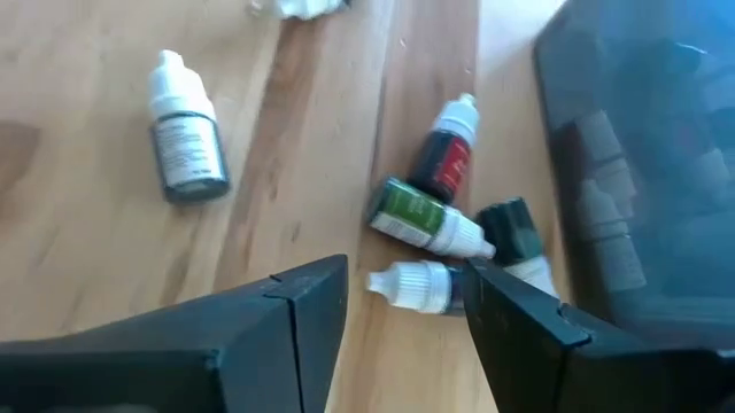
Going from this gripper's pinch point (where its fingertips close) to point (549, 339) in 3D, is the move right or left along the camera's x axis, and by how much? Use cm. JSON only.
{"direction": "right", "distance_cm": 1.9}

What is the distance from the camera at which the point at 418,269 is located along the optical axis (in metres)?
0.123

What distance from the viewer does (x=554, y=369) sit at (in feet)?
0.200

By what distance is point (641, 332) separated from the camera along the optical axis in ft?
0.452

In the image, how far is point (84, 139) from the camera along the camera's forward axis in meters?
0.114

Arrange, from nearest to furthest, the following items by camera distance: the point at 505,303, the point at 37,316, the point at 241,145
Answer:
the point at 505,303
the point at 37,316
the point at 241,145

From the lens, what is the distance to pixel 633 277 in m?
0.143

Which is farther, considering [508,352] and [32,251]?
[32,251]

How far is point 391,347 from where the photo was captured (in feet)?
0.419

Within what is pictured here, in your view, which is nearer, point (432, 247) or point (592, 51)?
point (432, 247)

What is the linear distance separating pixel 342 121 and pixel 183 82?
56mm

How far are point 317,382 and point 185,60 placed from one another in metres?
0.118

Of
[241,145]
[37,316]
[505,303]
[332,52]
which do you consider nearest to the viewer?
[505,303]

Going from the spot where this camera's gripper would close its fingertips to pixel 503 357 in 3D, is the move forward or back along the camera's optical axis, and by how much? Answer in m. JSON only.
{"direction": "back", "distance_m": 0.030}

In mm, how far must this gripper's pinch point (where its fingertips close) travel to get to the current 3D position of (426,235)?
21

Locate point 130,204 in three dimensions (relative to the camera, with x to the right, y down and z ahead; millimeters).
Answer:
(-75, 0, 113)

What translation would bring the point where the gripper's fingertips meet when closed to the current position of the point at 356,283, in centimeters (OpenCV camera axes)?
(-1.7, 0.9, 2.0)

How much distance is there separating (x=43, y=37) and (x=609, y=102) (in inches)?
8.04

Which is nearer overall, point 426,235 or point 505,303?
point 505,303

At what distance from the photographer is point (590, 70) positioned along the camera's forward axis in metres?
0.158

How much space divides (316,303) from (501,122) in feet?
0.436

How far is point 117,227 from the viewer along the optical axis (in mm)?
110

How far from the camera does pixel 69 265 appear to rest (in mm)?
104

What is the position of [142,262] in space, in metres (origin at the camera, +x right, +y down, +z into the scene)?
(-0.069, 0.017, 0.110)

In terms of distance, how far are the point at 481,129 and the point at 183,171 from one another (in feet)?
0.399

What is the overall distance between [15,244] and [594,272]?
197 millimetres

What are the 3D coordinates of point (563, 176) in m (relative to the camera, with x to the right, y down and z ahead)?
(0.086, -0.013, 0.168)
